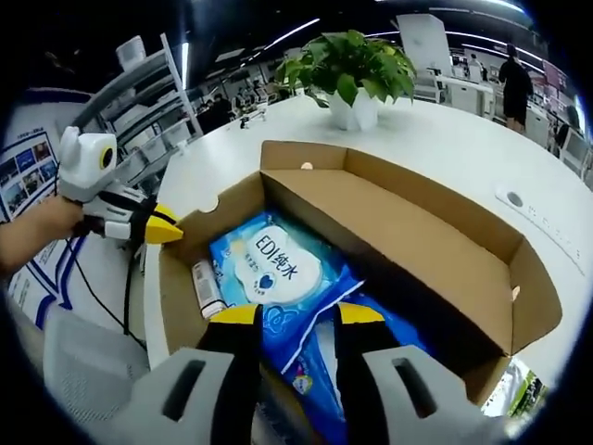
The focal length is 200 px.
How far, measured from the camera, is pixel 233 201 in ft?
0.76

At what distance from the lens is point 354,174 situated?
0.30 m

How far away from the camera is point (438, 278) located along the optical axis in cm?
8.9

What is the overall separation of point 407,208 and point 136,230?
1.000ft

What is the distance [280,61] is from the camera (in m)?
4.92

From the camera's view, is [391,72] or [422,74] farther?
[422,74]

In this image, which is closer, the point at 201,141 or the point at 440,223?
the point at 440,223

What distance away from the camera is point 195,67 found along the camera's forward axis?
406.4 cm

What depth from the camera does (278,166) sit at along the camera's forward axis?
0.25m

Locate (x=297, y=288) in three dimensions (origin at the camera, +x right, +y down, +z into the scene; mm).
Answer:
(1, 58, 155)

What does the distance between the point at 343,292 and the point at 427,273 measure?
0.06 metres

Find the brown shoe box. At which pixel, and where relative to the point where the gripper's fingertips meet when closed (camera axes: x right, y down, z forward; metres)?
[426, 241], offset (0.093, -0.037, 0.004)

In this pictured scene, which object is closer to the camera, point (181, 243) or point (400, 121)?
point (181, 243)

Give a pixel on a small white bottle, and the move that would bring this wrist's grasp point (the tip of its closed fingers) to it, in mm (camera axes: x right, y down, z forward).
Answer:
(206, 287), offset (-115, 23, 69)

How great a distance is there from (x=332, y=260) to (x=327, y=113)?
733mm

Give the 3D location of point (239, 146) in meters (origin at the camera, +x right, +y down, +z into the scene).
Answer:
(-0.217, -0.272, 0.679)

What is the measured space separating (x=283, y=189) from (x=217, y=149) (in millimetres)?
721

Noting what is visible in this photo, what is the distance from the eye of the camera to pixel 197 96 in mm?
4655

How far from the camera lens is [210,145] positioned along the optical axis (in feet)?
2.98

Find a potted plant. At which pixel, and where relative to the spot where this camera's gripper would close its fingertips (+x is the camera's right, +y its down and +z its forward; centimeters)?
(352,65), offset (11.9, -41.7, 21.2)

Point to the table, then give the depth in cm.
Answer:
(445, 139), 35.8 cm
